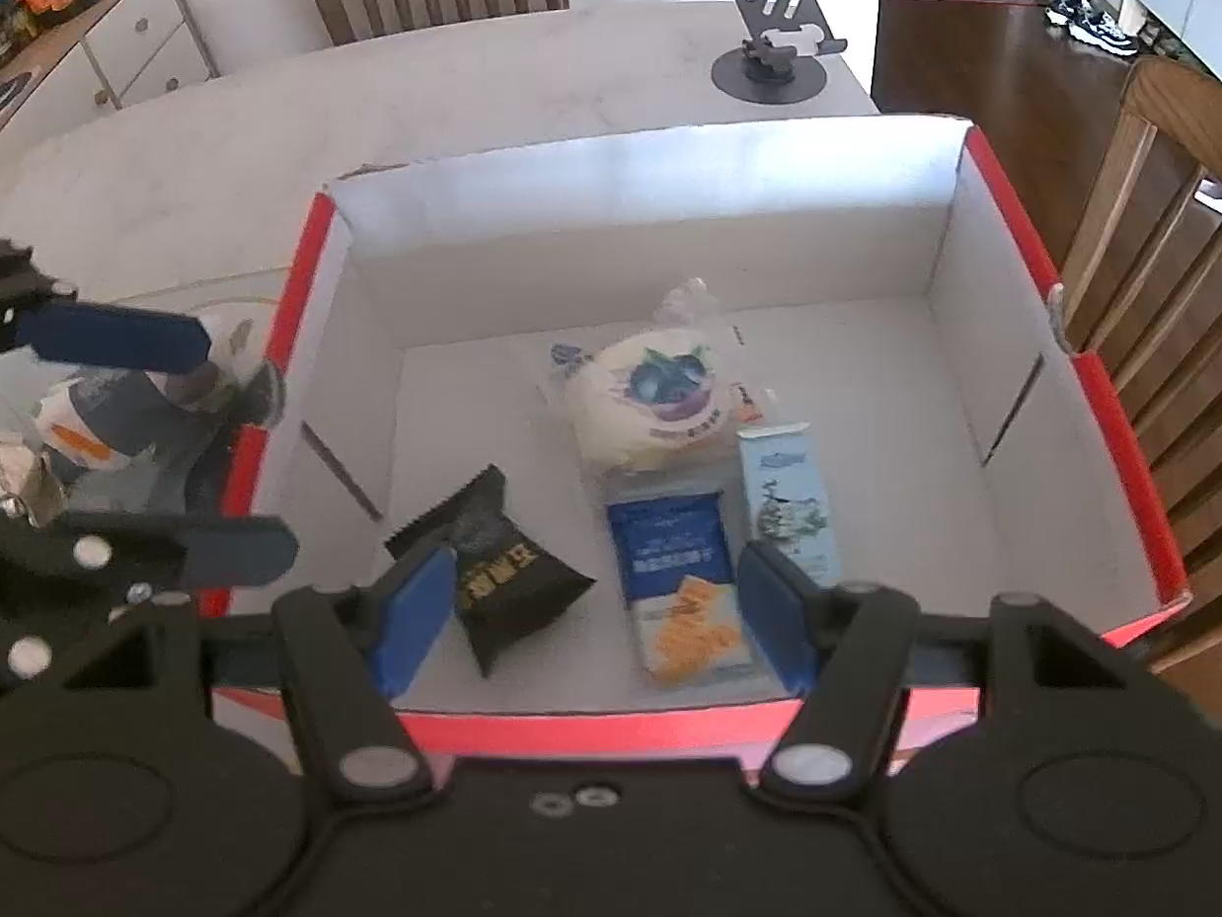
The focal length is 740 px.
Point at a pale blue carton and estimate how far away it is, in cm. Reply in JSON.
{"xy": [788, 503], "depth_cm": 26.2}
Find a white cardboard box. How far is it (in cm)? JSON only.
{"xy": [880, 267], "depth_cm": 33.3}
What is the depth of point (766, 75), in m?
0.488
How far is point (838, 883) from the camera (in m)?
0.042
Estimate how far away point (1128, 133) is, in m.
0.513
